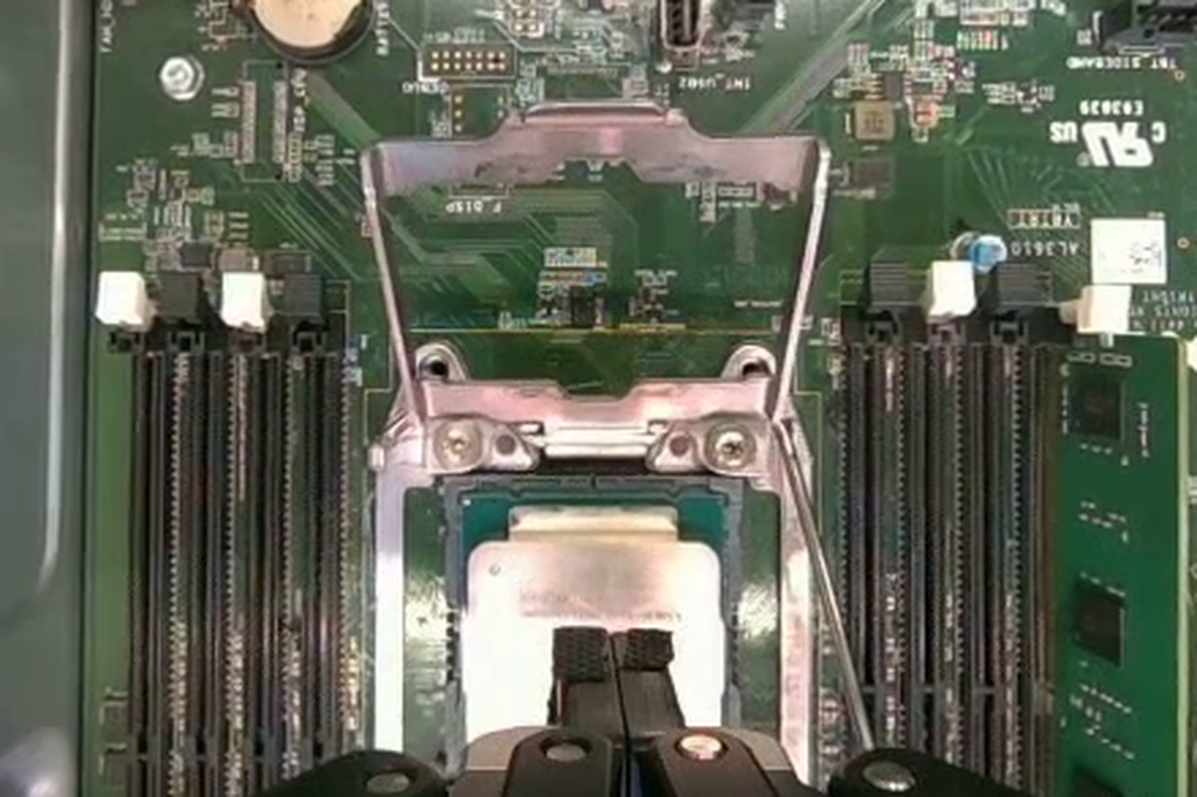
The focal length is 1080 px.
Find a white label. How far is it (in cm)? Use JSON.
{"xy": [1130, 248], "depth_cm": 18.9}
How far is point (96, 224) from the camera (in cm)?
19.3
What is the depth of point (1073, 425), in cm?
17.6
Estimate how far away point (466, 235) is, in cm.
19.1
